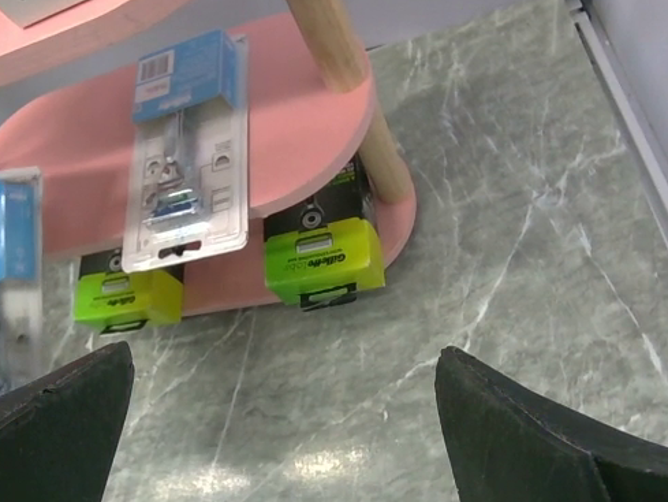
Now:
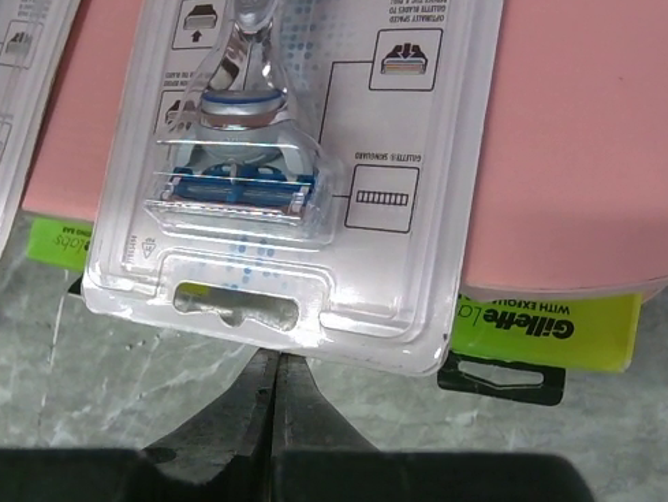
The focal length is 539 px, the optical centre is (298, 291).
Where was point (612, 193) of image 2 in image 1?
[284, 179]
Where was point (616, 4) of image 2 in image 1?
[277, 131]
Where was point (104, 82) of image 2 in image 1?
[119, 196]
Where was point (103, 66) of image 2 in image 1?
[118, 191]
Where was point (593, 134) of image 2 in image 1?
[277, 166]
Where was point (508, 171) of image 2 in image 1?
[257, 182]
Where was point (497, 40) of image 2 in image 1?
[248, 148]
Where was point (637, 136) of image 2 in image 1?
[288, 163]
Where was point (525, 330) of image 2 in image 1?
[325, 273]
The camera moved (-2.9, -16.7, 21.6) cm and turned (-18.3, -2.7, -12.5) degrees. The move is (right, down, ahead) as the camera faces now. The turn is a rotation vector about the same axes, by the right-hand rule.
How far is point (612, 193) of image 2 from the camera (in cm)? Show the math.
Same point in image 1: (284, 179)
Lens distortion: small
With the camera's turn undone = (284, 179) rotated by (18.3, 2.7, 12.5) degrees = (358, -17)
Disparity in x = 358 − 612 = -254 px
Pixels from centre = 358 − 298 = 60 px
Depth = (focal length × move right − pixels from centre × move ahead) ÷ disparity = (539 × (-2.9) − 60 × 21.6) ÷ (-254) = (-1563.1 − 1296) ÷ (-254) = -2859.1 ÷ (-254) = 11.3 cm
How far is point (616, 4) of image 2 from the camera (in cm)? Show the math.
Same point in image 1: (277, 131)
Lens distortion: small
With the camera's turn undone = (277, 131) rotated by (18.3, 2.7, 12.5) degrees = (363, -81)
Disparity in x = 363 − 616 = -253 px
Pixels from centre = 363 − 298 = 65 px
Depth = (focal length × move right − pixels from centre × move ahead) ÷ disparity = (539 × (-2.9) − 65 × 21.6) ÷ (-253) = (-1563.1 − 1404) ÷ (-253) = -2967.1 ÷ (-253) = 11.7 cm
